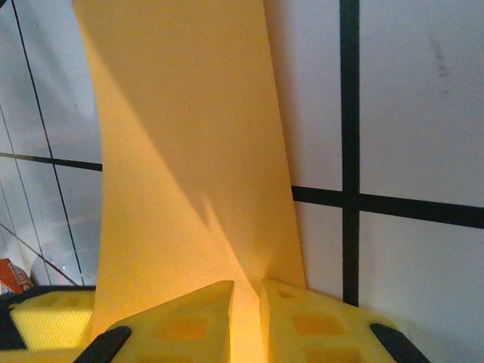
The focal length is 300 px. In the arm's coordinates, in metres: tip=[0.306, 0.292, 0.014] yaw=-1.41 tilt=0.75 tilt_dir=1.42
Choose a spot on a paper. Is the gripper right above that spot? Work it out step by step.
Paper: pixel (181, 151)
Spot straight below the gripper: (253, 291)
Offset right in the image ≈ -0.029 m
Offset up in the image ≈ 0.042 m
Image right, in the arm's axes = (cos(yaw), sin(yaw)) = (cos(-1.41), sin(-1.41)) = (0.160, -0.987)
Image up, in the arm's axes = (-sin(yaw), cos(yaw)) = (0.987, 0.160)
Move = offset right · image right + offset up · image up = -0.029 · (0.160, -0.987) + 0.042 · (0.987, 0.160) = (0.037, 0.035) m
New position = tip + move = (0.306, 0.292) + (0.037, 0.035) = (0.343, 0.327) m
Distance to move = √(0.037² + 0.035²) = 0.051 m
Lined up (within 0.02 m)? 0.051 ≥ 0.02, so no
